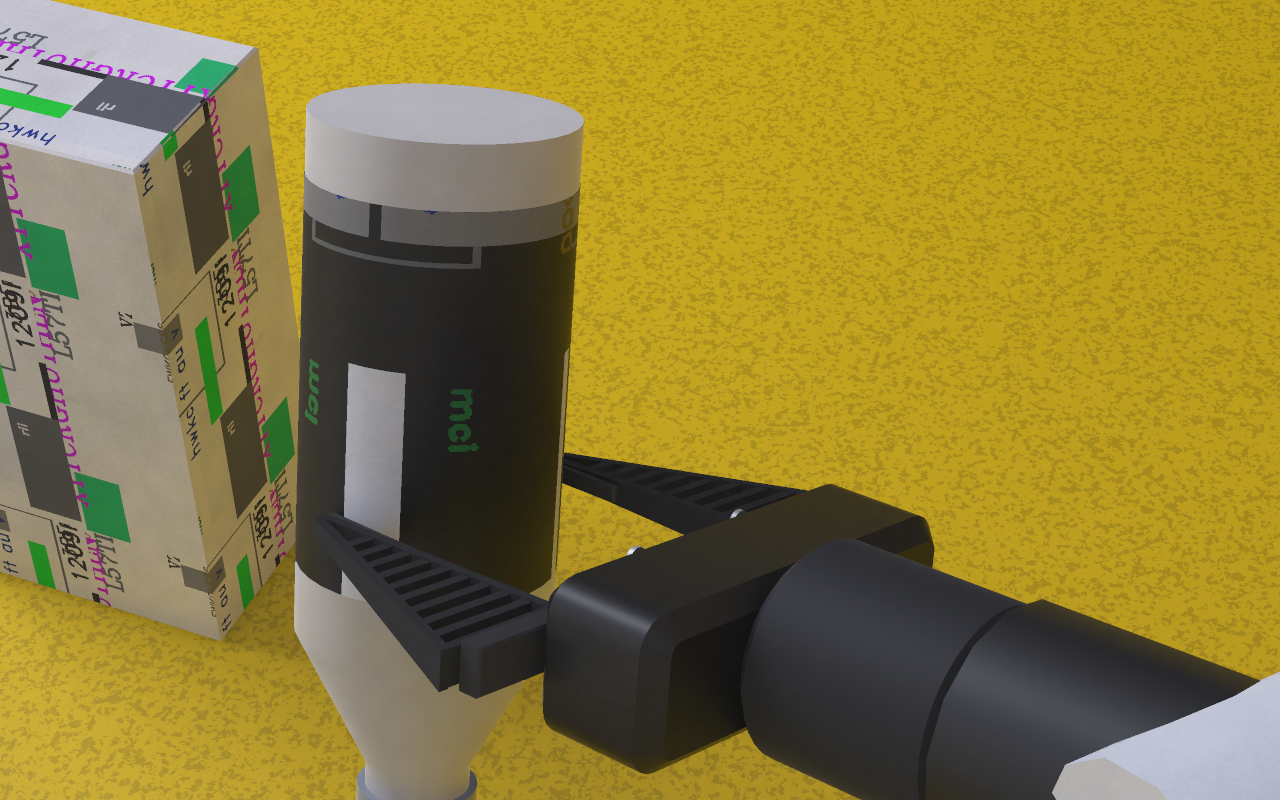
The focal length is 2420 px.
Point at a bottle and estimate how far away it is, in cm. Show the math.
Pixel: (430, 385)
Edges: (298, 438), (563, 446)
Size in the image = √((563 − 298)² + (446 − 438)²) = 265 px
True size ≈ 6.1 cm
Depth = focal length × true size / size in the image = 2420 × 6.1 / 265 = 55.7 cm
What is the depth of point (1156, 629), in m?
0.722
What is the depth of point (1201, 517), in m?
0.758
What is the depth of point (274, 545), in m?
0.741
